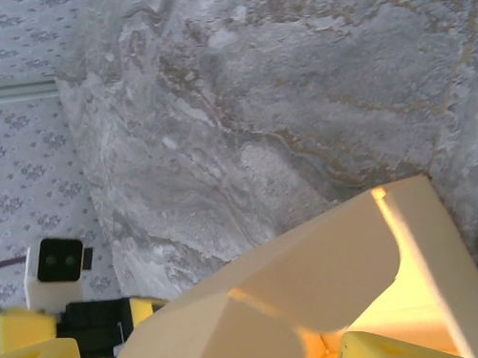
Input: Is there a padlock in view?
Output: Nope
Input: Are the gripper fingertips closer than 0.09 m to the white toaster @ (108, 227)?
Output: There isn't a white toaster in this view.
